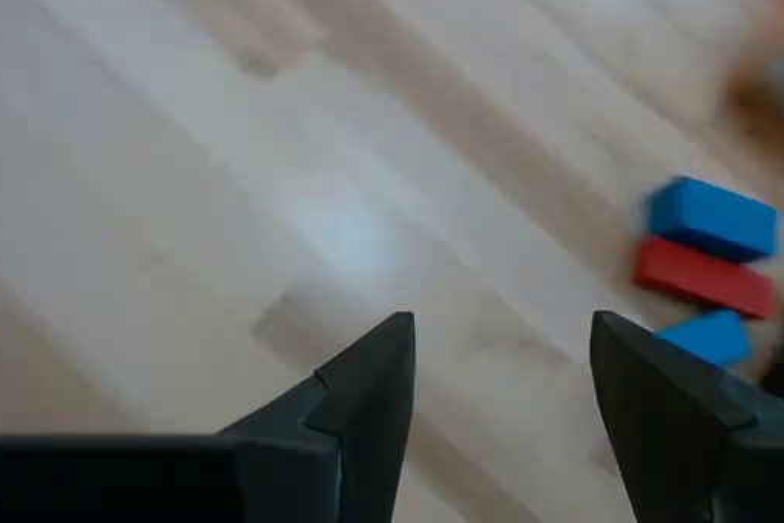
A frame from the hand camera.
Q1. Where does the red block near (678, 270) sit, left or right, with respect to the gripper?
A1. Right.

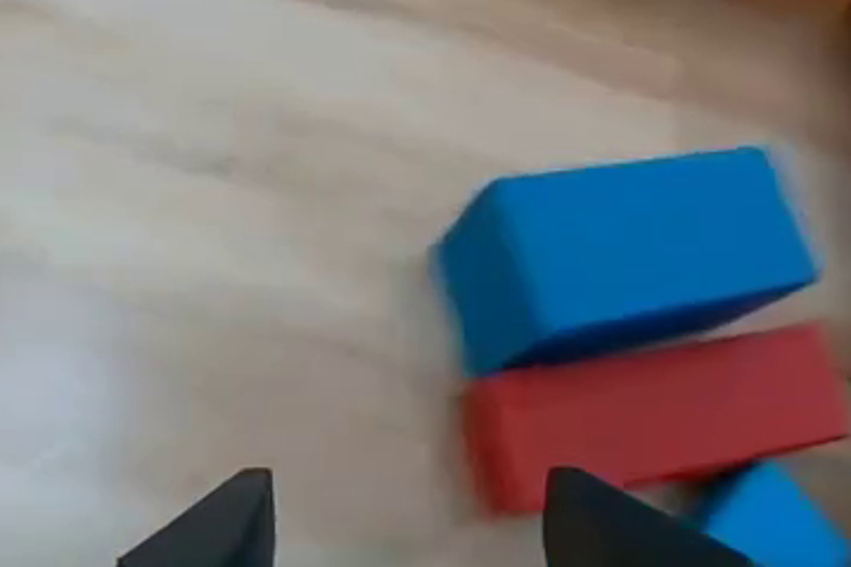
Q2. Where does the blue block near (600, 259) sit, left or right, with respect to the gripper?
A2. Right.

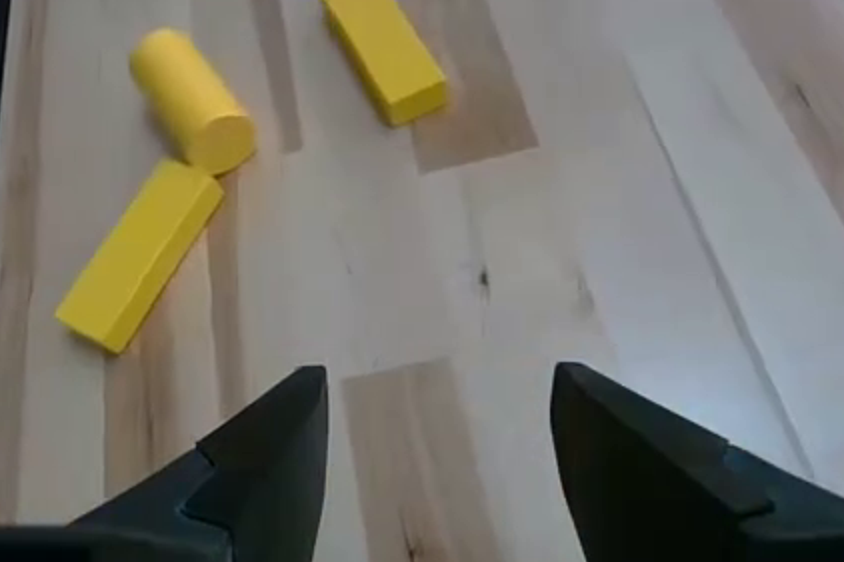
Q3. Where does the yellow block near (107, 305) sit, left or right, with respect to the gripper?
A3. Left.

